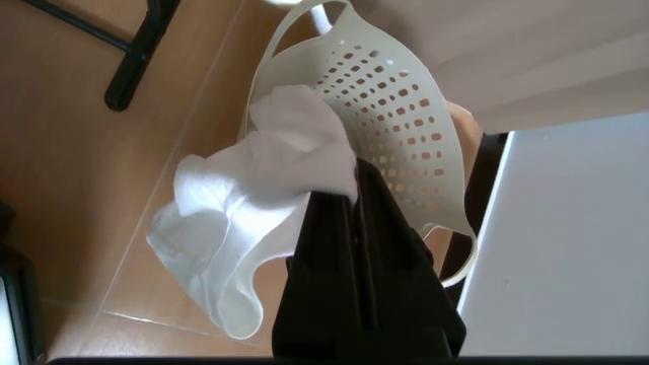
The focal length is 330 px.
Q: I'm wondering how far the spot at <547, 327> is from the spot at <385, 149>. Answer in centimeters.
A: 53.9cm
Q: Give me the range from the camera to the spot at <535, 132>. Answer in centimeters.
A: 94.5cm
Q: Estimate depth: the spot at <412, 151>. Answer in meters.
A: 0.722m
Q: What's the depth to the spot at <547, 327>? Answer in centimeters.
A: 73.4cm
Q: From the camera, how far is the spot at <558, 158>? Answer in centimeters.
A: 85.8cm
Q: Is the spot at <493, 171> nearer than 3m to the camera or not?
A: yes
